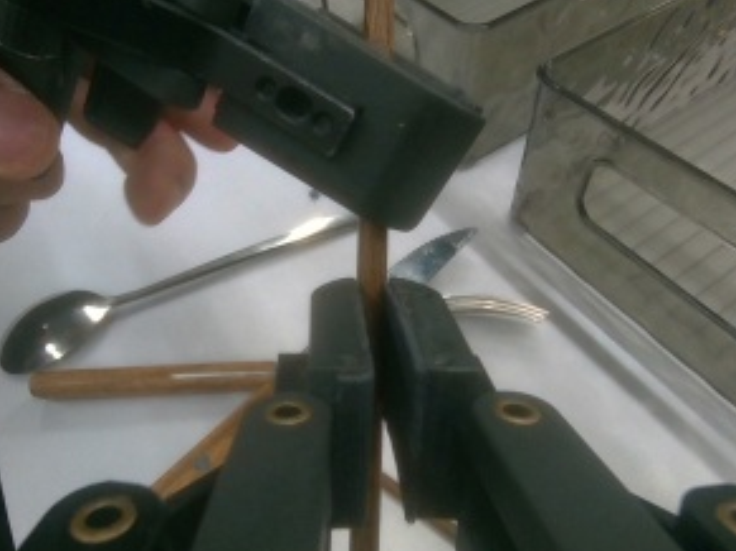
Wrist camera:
[request] Depth estimate for pixel 570,334, please. I need it in inches. A rough figure will do. Number only.
[reply] 9
[request] How far from the camera would you say pixel 158,304 is, in inches? A rough figure will do. Number only.
[reply] 9
[request] Depth of pixel 524,281 from the viewer, in inches? A rough figure will do. Number only.
[reply] 10
[request] If I'm looking through this camera, how far away is pixel 196,302, in inches? A rough figure will do. Number only.
[reply] 9
[request] What's the z-distance of pixel 694,428 from the camera, in inches? A rough figure will do. Number only.
[reply] 8
[request] Please determine how far apart pixel 201,281 and pixel 474,322 are. I need it in inches. A rough figure will do. Number only.
[reply] 5
[request] Roughly how far is pixel 158,304 from pixel 524,281 in the actual scene, in inches? A rough figure will do. Number only.
[reply] 6
[request] depth of pixel 201,281
I need it in inches. A rough figure will do. Number only.
[reply] 10
